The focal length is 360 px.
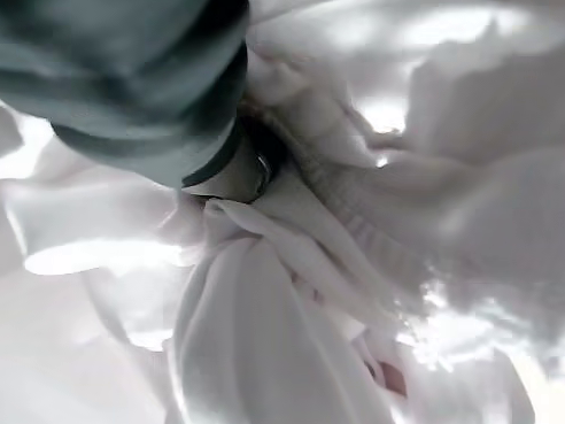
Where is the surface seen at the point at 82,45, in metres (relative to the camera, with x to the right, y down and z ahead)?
(-0.029, -0.024, 0.051)

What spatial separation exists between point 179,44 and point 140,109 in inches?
0.55

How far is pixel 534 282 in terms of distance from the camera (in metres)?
0.09

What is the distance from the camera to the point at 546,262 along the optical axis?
0.09 meters

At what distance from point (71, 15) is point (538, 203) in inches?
4.04

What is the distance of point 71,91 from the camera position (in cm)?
6.0

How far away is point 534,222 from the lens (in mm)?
89

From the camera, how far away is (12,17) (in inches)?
1.80

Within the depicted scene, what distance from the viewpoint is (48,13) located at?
46mm

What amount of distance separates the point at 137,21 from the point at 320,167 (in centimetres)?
6.1

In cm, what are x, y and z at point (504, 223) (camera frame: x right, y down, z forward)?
(5.4, 0.3, 9.0)

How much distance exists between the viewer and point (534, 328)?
88 mm

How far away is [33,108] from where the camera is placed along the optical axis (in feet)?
0.21

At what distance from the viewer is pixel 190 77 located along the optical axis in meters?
0.06

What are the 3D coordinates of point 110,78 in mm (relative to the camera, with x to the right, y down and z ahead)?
(-28, -21, 58)
